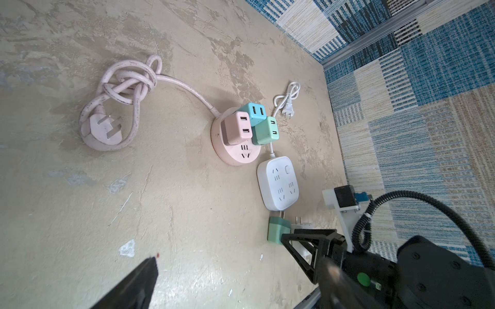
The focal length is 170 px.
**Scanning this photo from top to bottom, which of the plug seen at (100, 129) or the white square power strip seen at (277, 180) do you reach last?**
the white square power strip

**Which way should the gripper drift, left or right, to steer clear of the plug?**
right

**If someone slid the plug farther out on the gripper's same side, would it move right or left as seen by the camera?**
left

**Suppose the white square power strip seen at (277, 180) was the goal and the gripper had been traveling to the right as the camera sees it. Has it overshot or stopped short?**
stopped short

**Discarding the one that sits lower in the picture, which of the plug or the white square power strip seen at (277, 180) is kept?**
the plug

